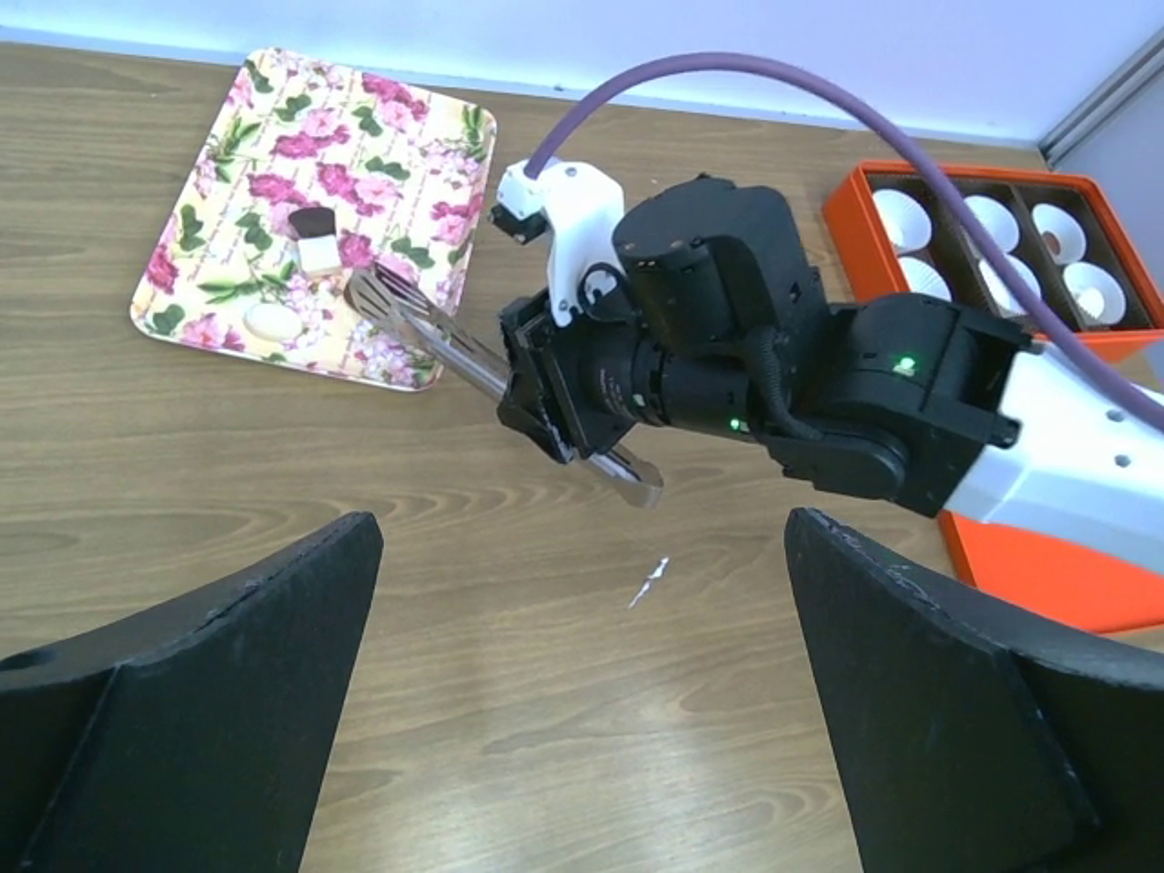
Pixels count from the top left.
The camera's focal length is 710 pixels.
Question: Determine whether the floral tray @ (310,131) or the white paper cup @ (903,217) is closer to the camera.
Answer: the floral tray

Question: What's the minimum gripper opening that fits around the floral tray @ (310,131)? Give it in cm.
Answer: about 21.5 centimetres

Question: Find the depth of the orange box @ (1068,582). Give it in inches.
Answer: about 23.8 inches

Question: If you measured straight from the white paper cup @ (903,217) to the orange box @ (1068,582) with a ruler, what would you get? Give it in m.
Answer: about 0.366 metres

